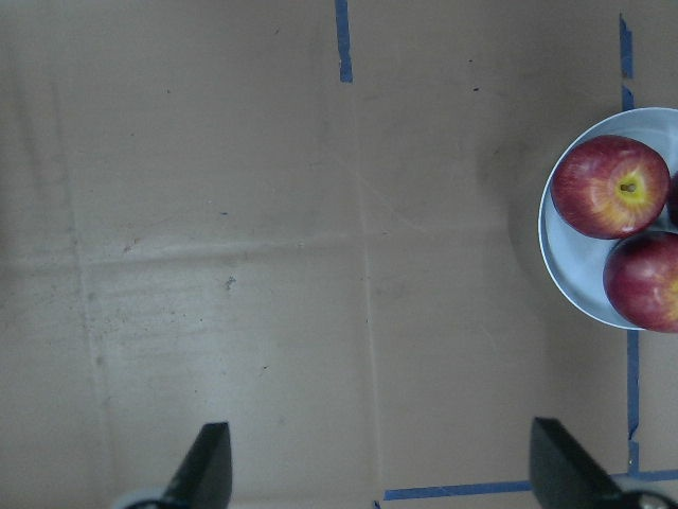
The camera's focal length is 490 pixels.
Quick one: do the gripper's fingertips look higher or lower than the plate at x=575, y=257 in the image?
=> lower
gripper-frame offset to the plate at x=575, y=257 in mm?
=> right: 186mm, up: 27mm, forward: 262mm
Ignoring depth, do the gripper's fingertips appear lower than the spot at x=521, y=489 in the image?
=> no
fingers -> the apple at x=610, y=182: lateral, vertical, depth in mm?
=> right: 179mm, up: 87mm, forward: 202mm
